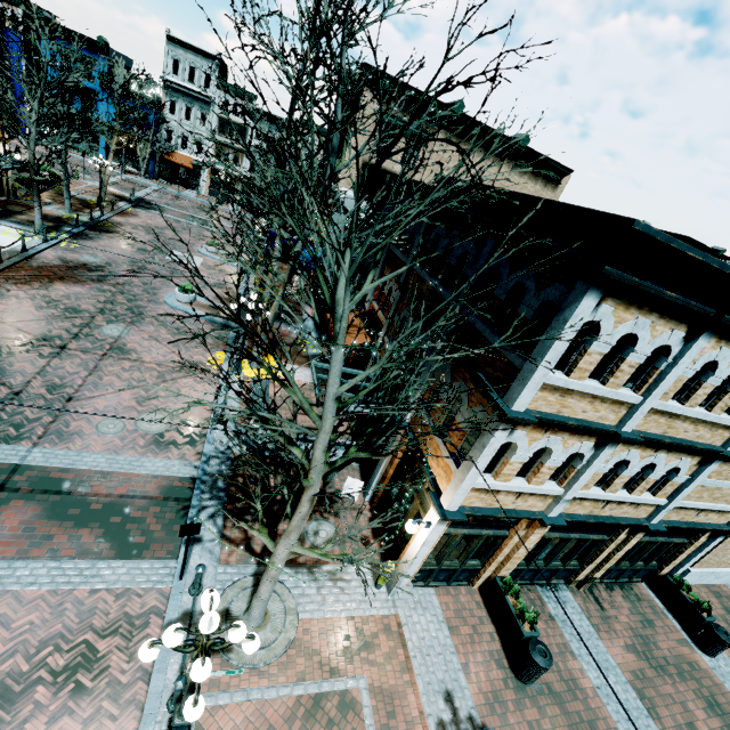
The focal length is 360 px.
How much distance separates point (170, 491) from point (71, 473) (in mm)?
2440

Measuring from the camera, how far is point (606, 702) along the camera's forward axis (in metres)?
9.11

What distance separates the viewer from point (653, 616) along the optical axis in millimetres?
12055

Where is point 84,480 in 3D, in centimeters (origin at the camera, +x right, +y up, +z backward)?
(-727, -301, -948)

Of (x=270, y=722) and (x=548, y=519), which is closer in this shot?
(x=270, y=722)

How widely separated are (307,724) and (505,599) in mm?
5582

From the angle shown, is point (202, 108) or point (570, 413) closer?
point (570, 413)

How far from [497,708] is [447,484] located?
509cm

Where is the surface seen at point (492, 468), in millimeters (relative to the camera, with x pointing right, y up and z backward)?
(2828, -2296, -8117)

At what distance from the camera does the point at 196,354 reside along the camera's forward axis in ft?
52.5

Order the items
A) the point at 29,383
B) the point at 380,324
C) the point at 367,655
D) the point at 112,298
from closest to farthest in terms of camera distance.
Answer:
the point at 367,655, the point at 29,383, the point at 380,324, the point at 112,298

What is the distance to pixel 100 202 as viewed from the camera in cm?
2748

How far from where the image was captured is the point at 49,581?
7453 millimetres

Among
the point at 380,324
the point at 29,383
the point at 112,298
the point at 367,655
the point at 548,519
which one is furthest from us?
the point at 112,298

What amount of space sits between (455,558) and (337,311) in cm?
840

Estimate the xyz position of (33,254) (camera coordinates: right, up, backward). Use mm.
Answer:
(-16681, 5541, -18375)

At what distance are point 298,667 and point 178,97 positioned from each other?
5294cm

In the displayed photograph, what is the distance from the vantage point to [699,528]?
1118 cm

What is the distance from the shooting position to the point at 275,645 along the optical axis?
25.3 feet

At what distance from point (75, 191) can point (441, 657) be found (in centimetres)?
3845

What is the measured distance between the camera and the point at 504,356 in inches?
292

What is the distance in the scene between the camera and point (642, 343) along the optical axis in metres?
6.79

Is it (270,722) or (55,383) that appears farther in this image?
(55,383)
